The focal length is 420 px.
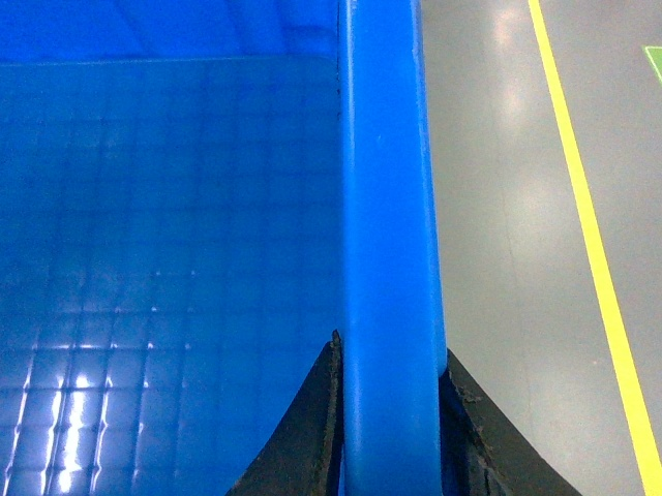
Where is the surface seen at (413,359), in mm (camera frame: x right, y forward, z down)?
(13, 72, 18)

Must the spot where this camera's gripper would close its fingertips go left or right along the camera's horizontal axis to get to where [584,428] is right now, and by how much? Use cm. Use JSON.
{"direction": "right", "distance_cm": 64.7}

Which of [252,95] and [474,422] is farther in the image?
[252,95]

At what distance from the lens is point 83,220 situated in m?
0.248

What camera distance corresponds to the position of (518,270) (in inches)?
47.43

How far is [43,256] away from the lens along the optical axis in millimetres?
243

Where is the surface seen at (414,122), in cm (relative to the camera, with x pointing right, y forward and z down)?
(1.5, 8.0, -2.6)

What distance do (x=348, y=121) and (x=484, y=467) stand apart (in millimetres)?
65

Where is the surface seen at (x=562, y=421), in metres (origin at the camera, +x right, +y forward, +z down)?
(0.589, 1.081, 0.440)

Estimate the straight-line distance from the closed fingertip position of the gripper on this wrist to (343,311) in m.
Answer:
0.029

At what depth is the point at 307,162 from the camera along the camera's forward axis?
250mm

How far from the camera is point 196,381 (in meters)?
0.221

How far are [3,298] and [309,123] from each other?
0.629 feet

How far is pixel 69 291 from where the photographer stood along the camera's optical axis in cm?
23.7

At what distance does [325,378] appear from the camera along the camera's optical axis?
0.078 meters

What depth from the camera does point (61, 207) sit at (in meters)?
0.250

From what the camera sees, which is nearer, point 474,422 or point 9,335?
point 474,422

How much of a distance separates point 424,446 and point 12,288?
0.263 metres

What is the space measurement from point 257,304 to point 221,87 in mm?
142

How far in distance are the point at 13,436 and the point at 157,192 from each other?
15.2 cm

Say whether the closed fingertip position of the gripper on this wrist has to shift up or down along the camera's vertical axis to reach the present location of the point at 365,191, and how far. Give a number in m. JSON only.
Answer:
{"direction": "up", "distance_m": 0.035}

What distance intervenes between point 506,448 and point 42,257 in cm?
27.0

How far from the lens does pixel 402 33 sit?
0.084m

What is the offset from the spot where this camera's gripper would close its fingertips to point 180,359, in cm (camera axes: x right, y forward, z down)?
(-9.5, 12.3, 3.4)

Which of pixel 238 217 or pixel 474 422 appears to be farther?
pixel 238 217
